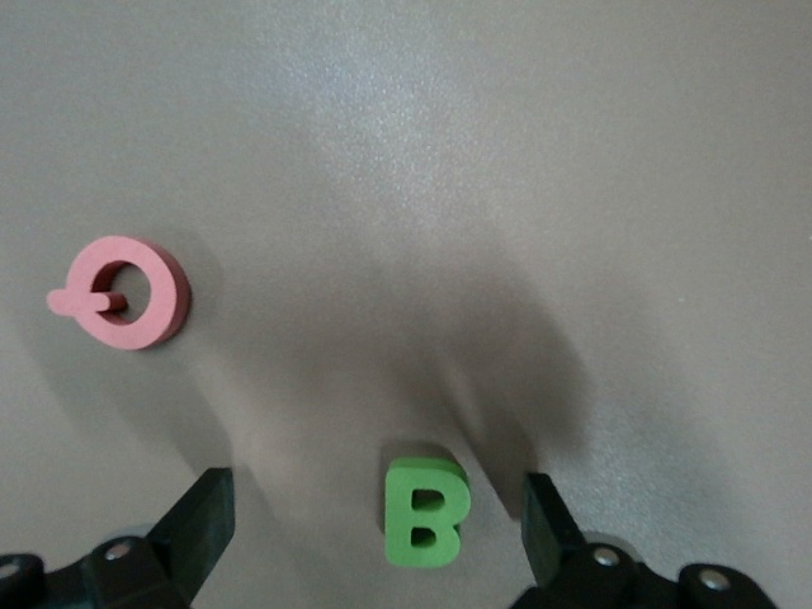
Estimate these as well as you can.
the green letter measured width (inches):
0.9
